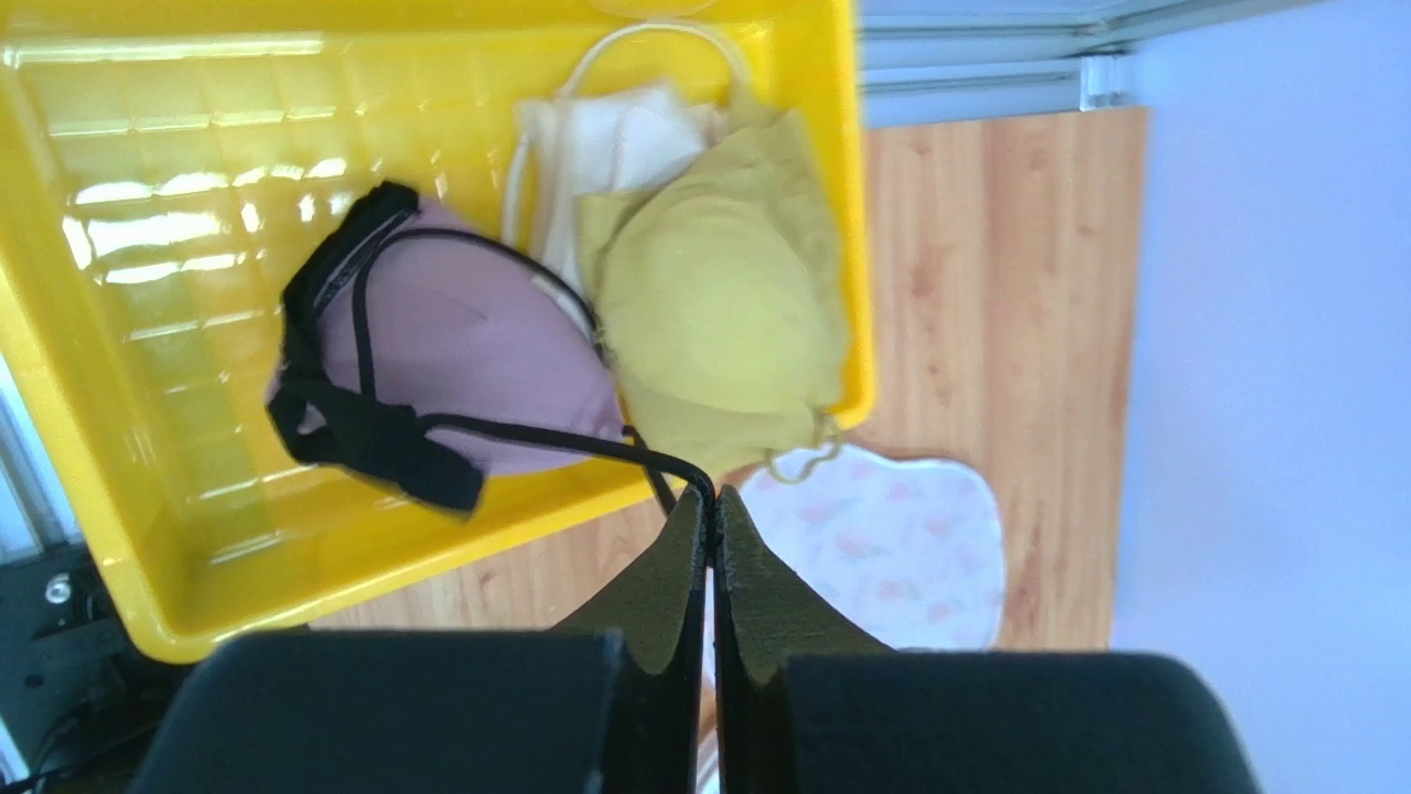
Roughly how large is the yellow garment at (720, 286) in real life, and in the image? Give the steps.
Real size ≈ 14.9 cm
Edges: (684, 173), (774, 453)
Apparent size = √((774 − 684)² + (453 − 173)²) = 294 px
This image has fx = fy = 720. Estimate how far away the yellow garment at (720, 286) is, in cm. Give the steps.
Distance = focal length × real size / apparent size = 720 × 14.9 / 294 = 36.5 cm
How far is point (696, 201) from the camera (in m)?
0.35
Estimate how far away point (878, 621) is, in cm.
57.3
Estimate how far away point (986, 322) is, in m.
0.56
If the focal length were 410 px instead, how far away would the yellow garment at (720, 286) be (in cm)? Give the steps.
Distance = focal length × real size / apparent size = 410 × 14.9 / 294 = 20.8 cm
